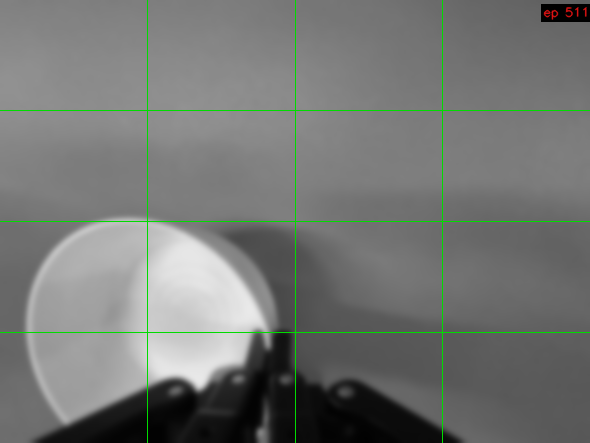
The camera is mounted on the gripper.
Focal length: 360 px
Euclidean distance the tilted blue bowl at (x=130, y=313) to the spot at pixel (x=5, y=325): 16.4 cm
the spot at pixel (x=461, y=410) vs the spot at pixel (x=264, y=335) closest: the spot at pixel (x=264, y=335)
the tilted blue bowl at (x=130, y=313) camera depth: 19.8 cm
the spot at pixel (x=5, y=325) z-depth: 28.1 cm
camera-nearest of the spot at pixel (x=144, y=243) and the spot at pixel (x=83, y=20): the spot at pixel (x=144, y=243)
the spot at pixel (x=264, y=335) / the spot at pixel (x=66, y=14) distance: 23.7 cm
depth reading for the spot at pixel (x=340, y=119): 20.1 cm
